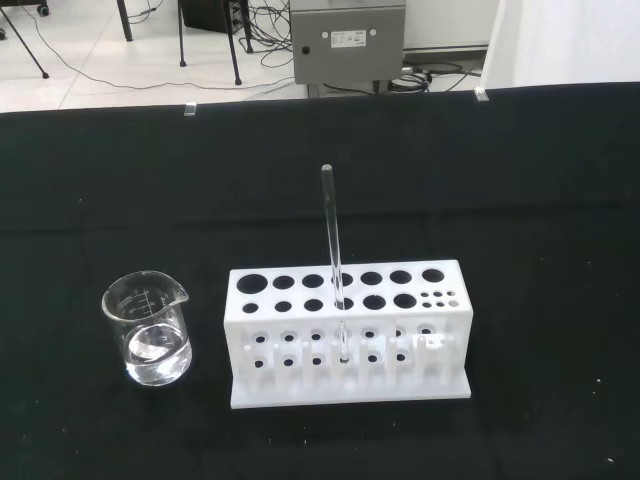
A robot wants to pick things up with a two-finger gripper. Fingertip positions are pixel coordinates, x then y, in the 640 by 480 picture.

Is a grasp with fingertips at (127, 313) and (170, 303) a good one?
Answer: No

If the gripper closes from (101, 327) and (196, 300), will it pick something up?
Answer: Yes

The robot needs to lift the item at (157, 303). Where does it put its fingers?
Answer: [[101, 331], [196, 300]]

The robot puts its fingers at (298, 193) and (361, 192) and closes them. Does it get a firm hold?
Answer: Yes

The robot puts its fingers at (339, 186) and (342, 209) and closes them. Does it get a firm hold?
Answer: Yes

